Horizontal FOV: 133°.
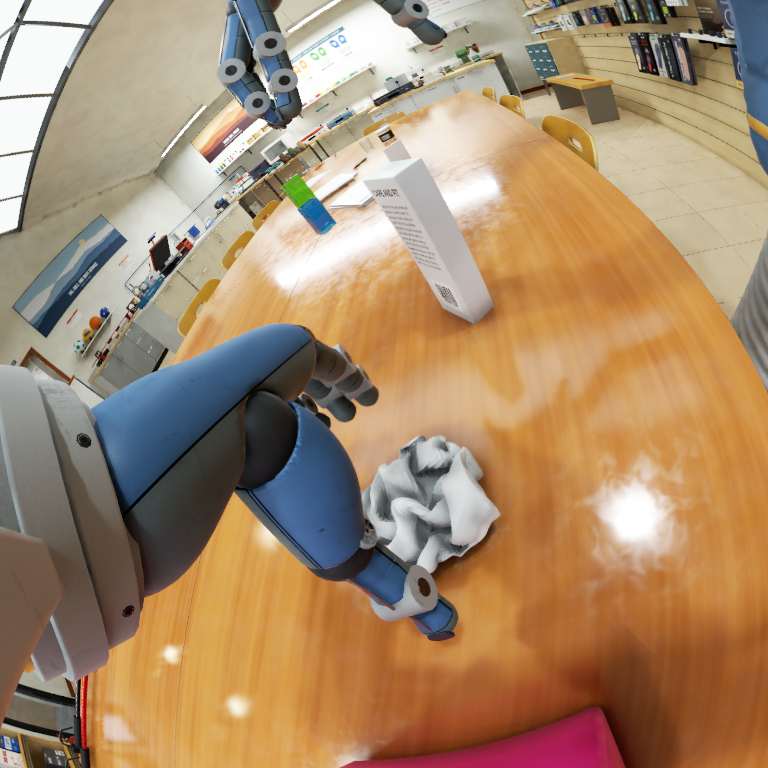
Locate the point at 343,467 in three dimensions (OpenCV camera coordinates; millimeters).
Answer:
(-16, 33, 129)

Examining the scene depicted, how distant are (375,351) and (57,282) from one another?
21.302 ft

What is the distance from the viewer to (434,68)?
3.706 metres

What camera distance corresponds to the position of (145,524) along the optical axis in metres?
0.060

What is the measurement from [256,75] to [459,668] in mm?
589

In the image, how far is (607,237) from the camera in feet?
1.223

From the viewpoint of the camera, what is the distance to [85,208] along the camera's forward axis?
3.872m

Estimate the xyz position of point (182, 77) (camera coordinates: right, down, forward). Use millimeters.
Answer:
(-3087, -4696, 2805)

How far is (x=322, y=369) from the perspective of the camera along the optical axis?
8.75 inches

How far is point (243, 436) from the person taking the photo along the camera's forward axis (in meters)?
0.101

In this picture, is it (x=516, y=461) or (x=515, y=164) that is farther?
(x=515, y=164)

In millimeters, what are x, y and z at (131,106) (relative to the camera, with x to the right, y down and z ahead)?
(-3751, -4122, 2607)

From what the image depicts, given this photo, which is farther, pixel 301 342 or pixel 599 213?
pixel 599 213

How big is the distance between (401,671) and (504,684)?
0.096 meters

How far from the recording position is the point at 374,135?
2.026 metres

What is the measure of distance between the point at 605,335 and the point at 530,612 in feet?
0.945

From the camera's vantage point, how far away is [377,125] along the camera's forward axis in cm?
250.6

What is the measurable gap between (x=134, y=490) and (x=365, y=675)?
31.4 cm

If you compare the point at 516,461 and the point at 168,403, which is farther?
the point at 516,461

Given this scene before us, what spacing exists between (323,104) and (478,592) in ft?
22.261

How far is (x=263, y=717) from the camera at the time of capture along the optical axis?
23.4 centimetres

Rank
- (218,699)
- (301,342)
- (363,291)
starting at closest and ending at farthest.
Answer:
(301,342) < (218,699) < (363,291)

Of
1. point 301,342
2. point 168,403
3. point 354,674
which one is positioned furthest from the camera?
point 354,674
